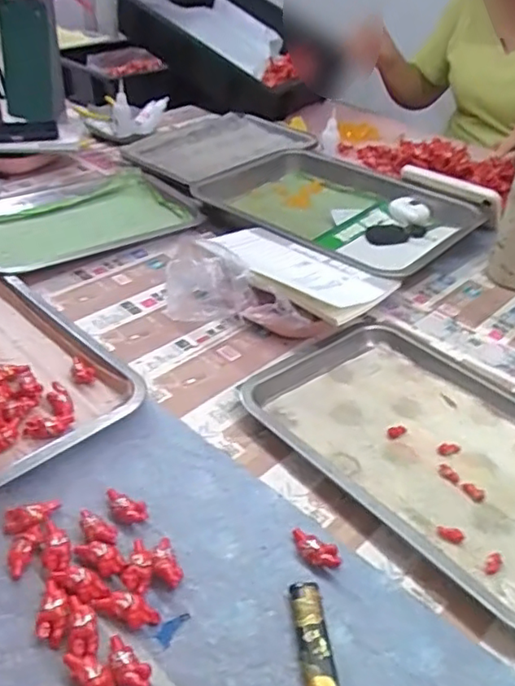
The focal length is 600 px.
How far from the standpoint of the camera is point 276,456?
506 mm

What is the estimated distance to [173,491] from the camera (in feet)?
1.525

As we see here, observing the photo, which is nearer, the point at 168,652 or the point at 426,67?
the point at 168,652

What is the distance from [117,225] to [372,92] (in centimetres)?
64.1

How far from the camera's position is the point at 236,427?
1.736 ft

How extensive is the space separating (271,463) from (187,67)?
2.931ft

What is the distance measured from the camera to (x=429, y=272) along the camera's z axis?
75.7 centimetres

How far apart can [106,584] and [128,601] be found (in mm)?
27

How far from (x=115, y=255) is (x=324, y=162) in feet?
1.350

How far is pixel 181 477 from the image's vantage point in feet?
1.566

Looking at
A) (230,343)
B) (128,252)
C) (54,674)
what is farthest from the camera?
(128,252)

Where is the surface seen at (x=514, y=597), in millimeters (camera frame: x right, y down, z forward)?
(175, 174, 413)

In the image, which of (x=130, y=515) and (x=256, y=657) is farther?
(x=130, y=515)

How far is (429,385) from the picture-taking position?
1.946ft

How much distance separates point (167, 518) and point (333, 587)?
0.131m

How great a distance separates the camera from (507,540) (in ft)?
1.478

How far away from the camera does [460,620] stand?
0.401 metres

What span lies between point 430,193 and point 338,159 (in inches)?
7.41

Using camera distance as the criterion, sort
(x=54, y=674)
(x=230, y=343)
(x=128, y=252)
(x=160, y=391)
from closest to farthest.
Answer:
(x=54, y=674), (x=160, y=391), (x=230, y=343), (x=128, y=252)

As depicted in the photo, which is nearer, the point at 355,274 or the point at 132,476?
the point at 132,476

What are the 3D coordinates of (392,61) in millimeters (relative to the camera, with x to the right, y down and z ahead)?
(253, -529, 1151)

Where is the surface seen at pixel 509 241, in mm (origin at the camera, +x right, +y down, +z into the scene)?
(293, -118, 714)

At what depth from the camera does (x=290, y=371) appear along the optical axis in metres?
0.584
